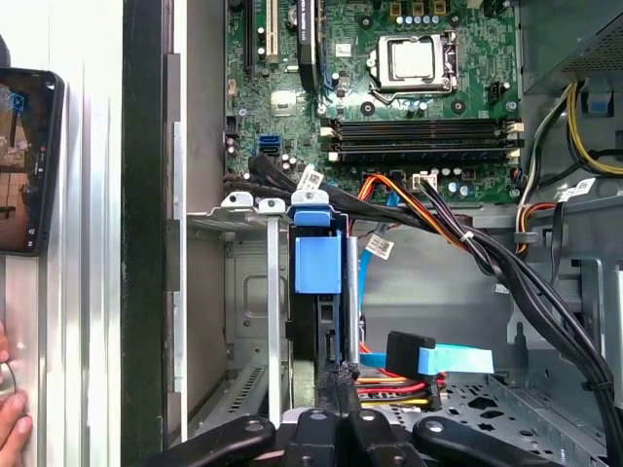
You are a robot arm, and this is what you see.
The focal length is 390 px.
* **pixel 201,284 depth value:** 264 mm.
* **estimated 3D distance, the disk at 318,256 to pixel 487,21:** 278 mm.
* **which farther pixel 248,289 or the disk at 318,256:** Pixel 248,289.
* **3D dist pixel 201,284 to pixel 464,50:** 284 mm.
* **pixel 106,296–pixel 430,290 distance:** 287 mm.
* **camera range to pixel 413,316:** 330 mm.
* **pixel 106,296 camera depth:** 343 mm.
